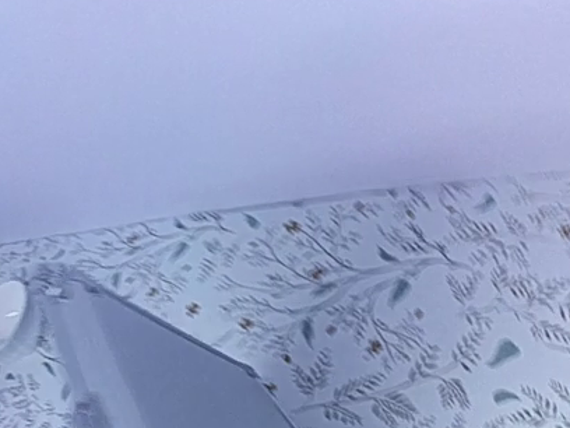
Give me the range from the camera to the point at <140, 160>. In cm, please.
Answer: about 55.5 cm
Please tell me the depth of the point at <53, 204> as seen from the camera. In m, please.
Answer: about 0.657 m
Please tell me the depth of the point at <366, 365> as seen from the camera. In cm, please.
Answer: about 40.5 cm
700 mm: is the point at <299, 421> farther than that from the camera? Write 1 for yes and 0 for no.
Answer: 0
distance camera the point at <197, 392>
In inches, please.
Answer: about 10.2 in
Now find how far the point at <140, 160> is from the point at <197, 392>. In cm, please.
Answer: about 36.1 cm
